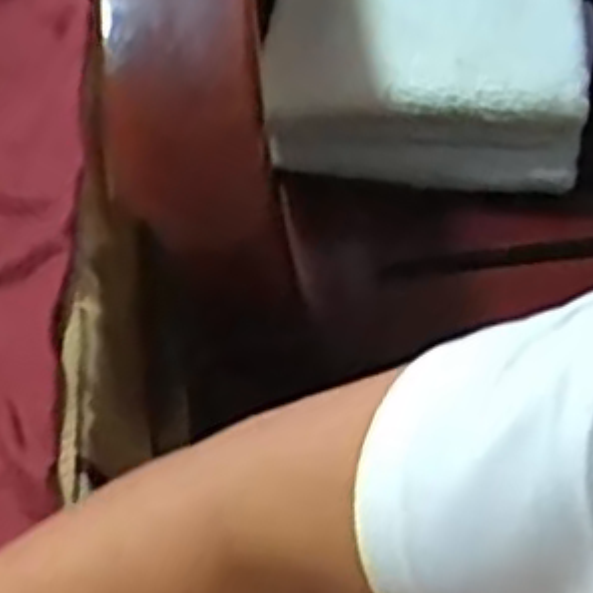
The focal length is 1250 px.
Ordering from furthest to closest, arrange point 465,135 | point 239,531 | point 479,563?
point 465,135 → point 239,531 → point 479,563

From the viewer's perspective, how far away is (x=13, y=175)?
2.172 ft

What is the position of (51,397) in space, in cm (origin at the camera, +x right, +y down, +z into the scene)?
(-11.0, 4.5, 58.7)

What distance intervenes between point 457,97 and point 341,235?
121 mm

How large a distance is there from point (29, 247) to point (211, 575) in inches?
11.10

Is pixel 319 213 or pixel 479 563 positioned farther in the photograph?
pixel 319 213

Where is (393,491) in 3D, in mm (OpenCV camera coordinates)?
(27, 53, 345)

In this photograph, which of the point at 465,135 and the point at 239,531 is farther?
the point at 465,135

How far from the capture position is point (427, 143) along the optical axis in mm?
744

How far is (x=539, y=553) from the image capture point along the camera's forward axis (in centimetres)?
33.2

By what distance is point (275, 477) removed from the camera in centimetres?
39.6

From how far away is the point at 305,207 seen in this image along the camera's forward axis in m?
0.786

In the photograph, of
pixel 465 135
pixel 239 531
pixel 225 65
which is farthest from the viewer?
pixel 465 135

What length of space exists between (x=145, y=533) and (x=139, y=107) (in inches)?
7.98

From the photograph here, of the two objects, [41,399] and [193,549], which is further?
[41,399]

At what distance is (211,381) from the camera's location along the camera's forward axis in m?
0.771

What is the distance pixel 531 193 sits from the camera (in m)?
0.762

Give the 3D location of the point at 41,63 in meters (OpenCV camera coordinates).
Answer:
(-0.141, -0.129, 0.700)

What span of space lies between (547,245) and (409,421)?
1.363ft

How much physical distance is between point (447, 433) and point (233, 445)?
0.090 m

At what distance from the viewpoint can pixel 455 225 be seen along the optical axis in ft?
2.533

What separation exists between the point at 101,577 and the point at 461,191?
424 millimetres

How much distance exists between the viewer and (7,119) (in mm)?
686
